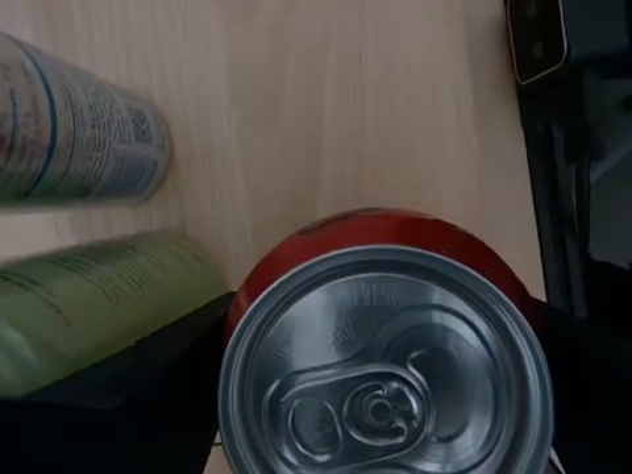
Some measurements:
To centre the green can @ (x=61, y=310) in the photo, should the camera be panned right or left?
left
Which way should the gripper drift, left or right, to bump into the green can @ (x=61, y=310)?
left
